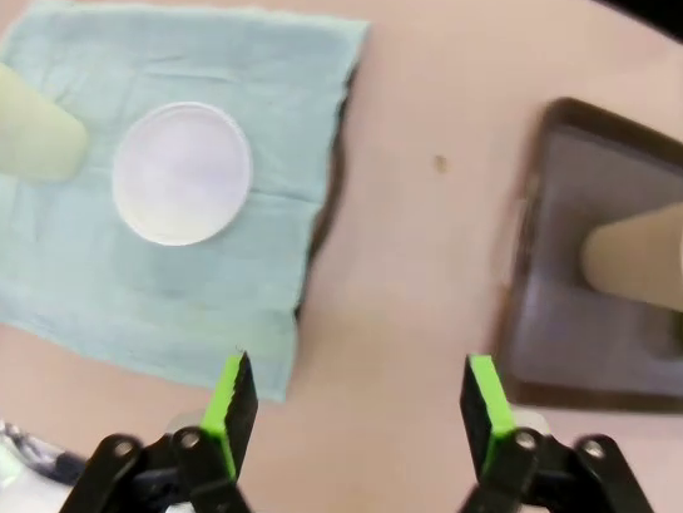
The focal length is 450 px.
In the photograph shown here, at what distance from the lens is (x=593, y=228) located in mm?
395

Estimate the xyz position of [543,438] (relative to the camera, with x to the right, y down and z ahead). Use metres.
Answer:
(0.051, 0.046, 0.101)

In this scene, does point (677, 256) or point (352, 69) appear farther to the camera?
point (352, 69)

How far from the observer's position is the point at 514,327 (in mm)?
391

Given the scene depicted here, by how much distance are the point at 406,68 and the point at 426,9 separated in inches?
2.80

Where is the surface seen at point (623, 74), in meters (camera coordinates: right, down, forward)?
(0.305, -0.197, 0.400)

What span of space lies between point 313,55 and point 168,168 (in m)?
0.161

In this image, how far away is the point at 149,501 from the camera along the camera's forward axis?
0.092 metres

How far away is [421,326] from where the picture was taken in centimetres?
39.6

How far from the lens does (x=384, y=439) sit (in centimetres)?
39.5

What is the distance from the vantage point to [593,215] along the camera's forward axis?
39.5 cm

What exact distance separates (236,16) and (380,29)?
5.37 inches

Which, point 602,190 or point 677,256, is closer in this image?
point 677,256

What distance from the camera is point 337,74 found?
0.372m

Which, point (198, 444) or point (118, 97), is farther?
point (118, 97)

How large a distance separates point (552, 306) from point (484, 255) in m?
0.084

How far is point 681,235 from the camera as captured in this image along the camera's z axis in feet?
0.777

